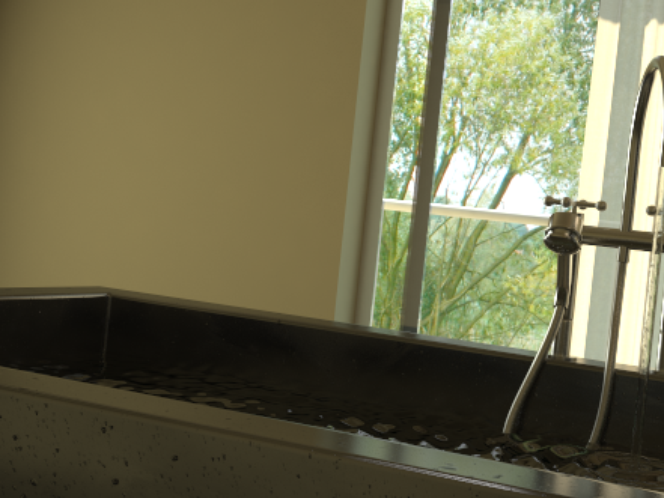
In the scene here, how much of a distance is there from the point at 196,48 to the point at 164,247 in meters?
0.75

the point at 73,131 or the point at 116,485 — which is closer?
the point at 116,485

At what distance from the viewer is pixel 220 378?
2275mm

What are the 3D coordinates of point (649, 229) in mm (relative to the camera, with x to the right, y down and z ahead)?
(991, -61, 4160)

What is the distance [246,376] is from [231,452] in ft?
3.69

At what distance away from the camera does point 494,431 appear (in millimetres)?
2010

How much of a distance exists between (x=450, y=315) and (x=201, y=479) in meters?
3.55

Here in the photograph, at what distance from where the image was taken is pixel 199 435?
116 cm

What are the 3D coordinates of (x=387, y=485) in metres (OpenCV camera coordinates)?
(0.04, 0.19, 1.08)

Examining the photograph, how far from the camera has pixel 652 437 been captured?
1955 millimetres

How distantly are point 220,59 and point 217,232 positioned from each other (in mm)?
640

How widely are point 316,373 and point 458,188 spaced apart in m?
2.53

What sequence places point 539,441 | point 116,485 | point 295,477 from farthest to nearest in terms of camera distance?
point 539,441
point 116,485
point 295,477

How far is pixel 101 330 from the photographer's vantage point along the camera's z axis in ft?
7.87

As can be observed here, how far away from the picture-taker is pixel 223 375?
90.3 inches

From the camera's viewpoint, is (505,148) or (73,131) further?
(73,131)

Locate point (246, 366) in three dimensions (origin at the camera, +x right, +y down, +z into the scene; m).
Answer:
(-0.15, 0.20, 2.27)

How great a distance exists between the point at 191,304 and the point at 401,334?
1.29 feet

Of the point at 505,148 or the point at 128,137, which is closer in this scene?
the point at 505,148

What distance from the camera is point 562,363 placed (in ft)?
6.63

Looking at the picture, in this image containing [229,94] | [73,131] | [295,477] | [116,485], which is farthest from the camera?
[73,131]

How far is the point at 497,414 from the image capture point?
6.78 feet

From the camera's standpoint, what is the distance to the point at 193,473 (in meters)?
1.17
